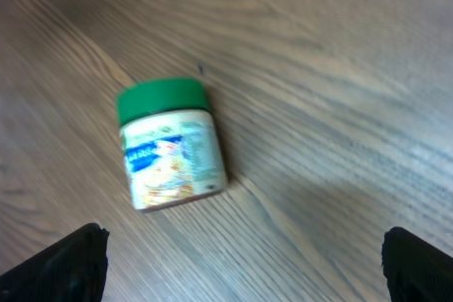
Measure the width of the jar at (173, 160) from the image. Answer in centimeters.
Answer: About 6.2 cm.
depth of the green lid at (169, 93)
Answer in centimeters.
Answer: About 21.9 cm.
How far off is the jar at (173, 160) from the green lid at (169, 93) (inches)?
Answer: About 1.8 in.
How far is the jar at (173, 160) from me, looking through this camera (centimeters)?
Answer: About 20.7 cm.
